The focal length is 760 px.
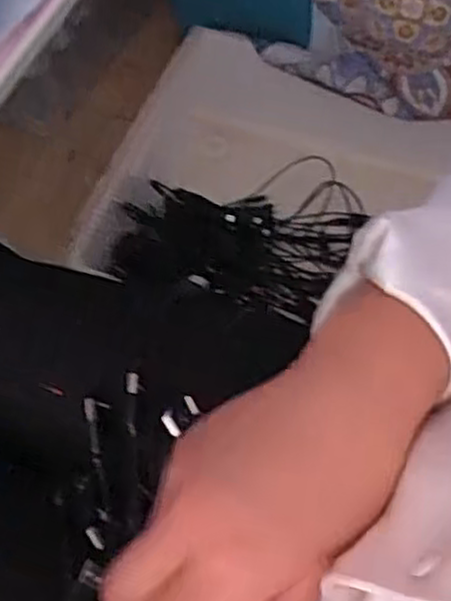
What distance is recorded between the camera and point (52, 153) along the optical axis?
3.460ft

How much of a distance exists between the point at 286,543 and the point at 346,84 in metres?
0.791

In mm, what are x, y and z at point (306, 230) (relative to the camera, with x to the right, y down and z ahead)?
(103, -89, 993)

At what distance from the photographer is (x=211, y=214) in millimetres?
961

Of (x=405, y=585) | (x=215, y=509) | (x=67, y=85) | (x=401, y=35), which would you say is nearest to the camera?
(x=405, y=585)

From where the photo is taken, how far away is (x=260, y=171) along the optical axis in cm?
107.8

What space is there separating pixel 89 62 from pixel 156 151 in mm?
151

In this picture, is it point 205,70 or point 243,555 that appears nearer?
point 243,555

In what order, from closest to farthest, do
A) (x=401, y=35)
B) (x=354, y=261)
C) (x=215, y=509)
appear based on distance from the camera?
(x=215, y=509) < (x=354, y=261) < (x=401, y=35)

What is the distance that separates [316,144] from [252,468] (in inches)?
32.00

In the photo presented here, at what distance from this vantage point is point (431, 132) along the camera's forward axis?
97.0 centimetres

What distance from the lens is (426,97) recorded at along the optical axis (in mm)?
896

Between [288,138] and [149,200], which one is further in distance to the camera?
[288,138]

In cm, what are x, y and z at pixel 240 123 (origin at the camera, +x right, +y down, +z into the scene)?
(1.9, -23.8, 104.1)

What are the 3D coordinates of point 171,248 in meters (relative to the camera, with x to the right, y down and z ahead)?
(-0.065, -0.062, 0.907)

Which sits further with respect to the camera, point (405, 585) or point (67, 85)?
point (67, 85)

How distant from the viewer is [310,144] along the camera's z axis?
3.374 feet

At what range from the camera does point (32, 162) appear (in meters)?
1.053

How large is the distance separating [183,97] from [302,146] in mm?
173

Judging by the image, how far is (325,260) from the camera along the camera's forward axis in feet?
3.208

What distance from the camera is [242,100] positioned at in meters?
1.018

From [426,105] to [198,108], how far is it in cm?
30.0

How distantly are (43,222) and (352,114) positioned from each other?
0.458 meters
